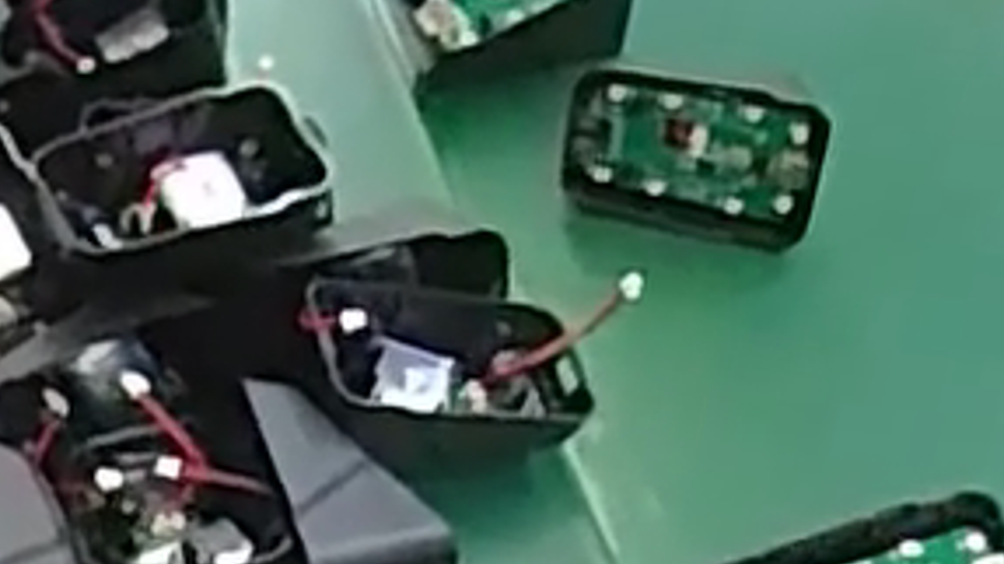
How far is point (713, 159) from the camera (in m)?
0.555
